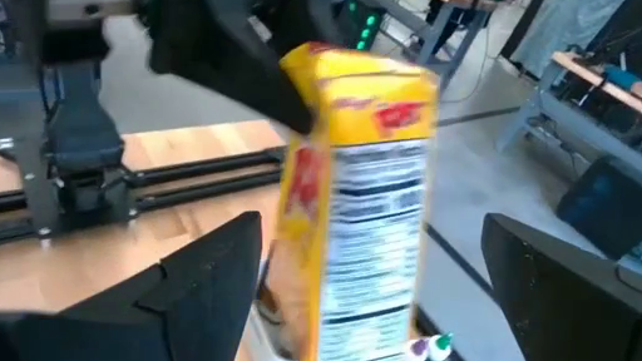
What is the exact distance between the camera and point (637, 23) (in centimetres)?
270.9

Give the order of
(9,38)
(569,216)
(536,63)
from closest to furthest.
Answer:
(9,38), (569,216), (536,63)

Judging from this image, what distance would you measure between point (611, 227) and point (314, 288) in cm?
296.0

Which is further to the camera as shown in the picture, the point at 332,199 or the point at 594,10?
the point at 594,10

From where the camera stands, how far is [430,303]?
5.885ft

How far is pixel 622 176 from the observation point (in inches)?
93.53

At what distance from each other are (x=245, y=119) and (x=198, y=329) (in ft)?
7.908

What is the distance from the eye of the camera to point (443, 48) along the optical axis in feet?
12.111

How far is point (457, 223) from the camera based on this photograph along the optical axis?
2291 mm

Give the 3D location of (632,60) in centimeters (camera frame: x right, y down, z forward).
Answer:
(222.6, -85.2, 274.8)

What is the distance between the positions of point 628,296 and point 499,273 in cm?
3.4

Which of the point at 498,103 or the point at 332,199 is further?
the point at 498,103

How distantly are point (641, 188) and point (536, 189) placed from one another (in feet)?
2.158

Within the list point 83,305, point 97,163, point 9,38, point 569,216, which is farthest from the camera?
point 569,216

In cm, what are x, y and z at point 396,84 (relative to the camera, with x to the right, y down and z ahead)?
(2.4, -3.0, 12.7)

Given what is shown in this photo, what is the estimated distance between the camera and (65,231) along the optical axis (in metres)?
0.557

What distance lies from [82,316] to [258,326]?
449 millimetres

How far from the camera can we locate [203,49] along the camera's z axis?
185mm

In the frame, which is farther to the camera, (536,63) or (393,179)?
(536,63)

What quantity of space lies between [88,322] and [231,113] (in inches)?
96.86

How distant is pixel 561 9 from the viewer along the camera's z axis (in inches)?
133.65

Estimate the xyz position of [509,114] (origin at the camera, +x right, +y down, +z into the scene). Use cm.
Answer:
(182.9, -63.7, 382.6)

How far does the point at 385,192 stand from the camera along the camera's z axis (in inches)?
5.12
